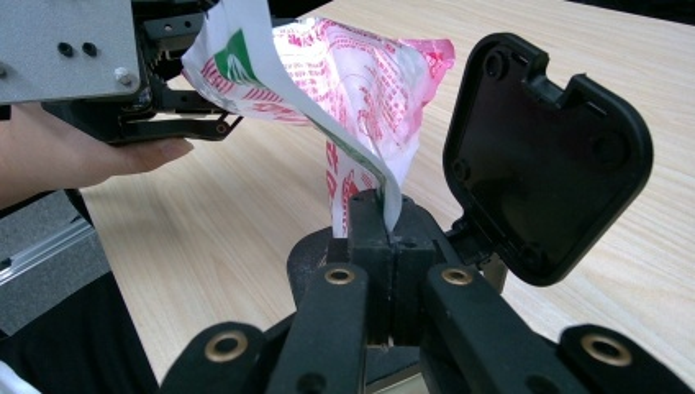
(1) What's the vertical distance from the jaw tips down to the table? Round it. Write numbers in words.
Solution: Thirteen centimetres.
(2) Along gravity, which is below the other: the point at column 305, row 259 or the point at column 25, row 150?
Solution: The point at column 305, row 259.
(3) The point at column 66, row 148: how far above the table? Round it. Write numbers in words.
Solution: Eleven centimetres.
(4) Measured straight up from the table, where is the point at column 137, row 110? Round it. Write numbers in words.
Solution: Thirteen centimetres.
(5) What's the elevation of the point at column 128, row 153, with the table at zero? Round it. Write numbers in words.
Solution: Eleven centimetres.
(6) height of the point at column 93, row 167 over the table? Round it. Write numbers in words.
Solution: Ten centimetres.
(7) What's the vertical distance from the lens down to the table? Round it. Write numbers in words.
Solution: Twenty-two centimetres.
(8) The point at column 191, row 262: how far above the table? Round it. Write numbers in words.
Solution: Zero centimetres.
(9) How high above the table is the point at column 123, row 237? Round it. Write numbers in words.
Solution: Zero centimetres.
